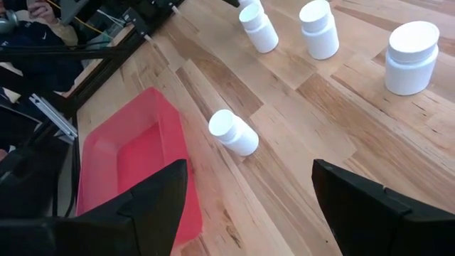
Prompt: Which way across the photo must the white bottle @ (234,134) be dragged so that it reaches the red basket @ (135,144)? Choose right or left.
(A) left
(B) right
Response: (A) left

Prompt: would the white bottle travel farther from the camera or closer to it on its way to the red basket @ (135,144)?
(A) farther
(B) closer
Response: (A) farther

